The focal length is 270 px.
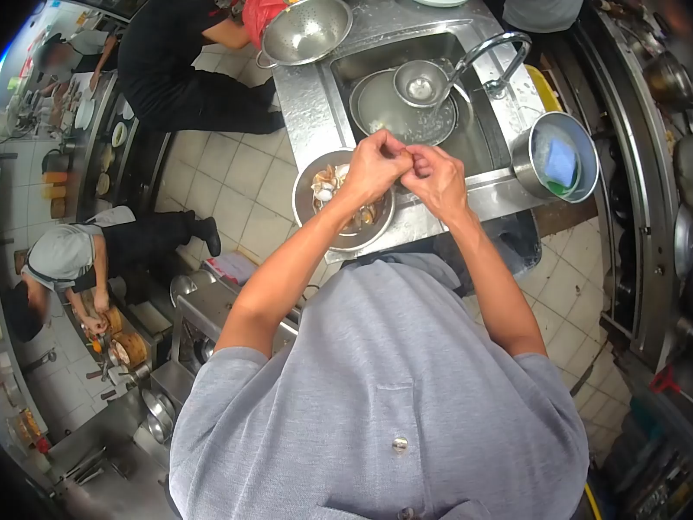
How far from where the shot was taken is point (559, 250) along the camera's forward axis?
1.204 metres

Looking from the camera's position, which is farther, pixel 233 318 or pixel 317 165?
pixel 317 165

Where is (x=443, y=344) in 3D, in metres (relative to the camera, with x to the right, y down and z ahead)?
(0.102, 0.090, 0.260)

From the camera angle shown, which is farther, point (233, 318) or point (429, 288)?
point (429, 288)

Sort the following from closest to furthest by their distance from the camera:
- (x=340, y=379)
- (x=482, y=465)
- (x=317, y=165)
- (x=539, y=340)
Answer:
(x=482, y=465) → (x=340, y=379) → (x=539, y=340) → (x=317, y=165)

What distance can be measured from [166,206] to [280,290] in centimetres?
214.5

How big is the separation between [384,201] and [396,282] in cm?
22.6

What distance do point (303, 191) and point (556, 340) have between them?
1782 millimetres

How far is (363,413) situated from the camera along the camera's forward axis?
19.6 centimetres

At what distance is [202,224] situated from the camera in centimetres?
167.2

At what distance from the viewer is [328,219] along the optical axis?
0.382 meters

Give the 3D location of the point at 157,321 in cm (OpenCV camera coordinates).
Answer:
(-113.5, 36.8, 127.2)

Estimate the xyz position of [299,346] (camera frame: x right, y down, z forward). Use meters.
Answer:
(-0.052, 0.096, 0.282)

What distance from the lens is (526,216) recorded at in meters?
0.819

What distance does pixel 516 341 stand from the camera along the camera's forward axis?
328 mm

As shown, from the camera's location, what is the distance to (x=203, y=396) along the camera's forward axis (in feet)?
0.737

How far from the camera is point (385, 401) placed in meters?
0.203

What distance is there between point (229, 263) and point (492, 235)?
1382 millimetres

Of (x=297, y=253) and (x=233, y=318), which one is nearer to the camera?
(x=233, y=318)

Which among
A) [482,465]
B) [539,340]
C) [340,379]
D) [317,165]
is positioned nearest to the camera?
[482,465]

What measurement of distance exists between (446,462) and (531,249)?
98.5 centimetres

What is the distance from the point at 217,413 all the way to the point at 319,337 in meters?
0.161

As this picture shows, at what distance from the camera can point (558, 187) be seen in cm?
47.0
